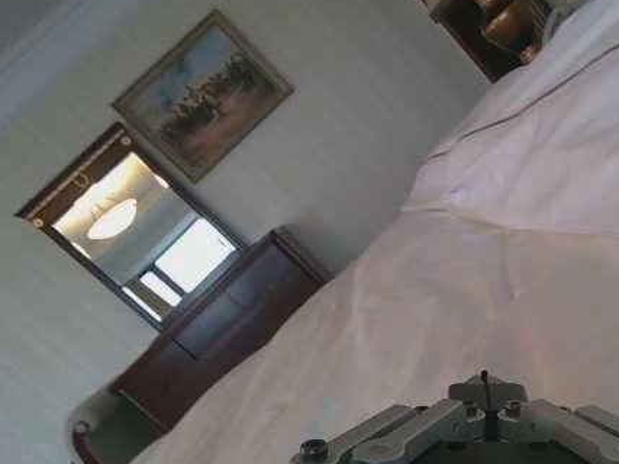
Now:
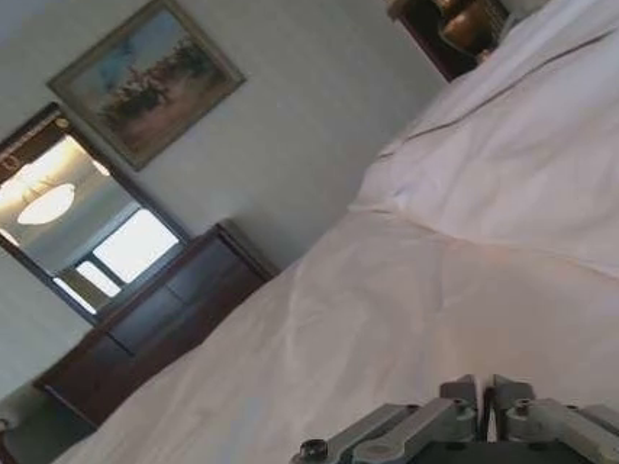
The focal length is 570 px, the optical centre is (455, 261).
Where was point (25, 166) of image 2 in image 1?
[93, 183]
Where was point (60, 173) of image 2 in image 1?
[123, 189]
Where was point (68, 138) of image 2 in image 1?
[132, 155]
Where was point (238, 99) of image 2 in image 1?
[287, 109]
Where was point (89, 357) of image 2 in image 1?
[157, 362]
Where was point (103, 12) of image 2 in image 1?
[160, 33]
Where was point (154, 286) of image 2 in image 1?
[214, 293]
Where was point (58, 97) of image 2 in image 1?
[122, 117]
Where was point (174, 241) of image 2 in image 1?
[231, 249]
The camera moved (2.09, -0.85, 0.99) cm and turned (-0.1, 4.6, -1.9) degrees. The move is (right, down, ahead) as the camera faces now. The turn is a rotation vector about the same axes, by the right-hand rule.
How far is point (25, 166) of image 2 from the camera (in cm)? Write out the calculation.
In image 1: (93, 183)
Lens distortion: too large to triangulate
Estimated depth ≈ 290.3 cm
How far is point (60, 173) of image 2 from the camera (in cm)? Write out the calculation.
In image 1: (123, 189)
Lens distortion: small
With the camera's turn undone = (123, 189) rotated by (0.1, -4.6, 1.9) degrees = (61, 172)
Disparity in x = 61 - 60 = 1 px, too small to triangulate
Estimated depth ≈ 294.8 cm
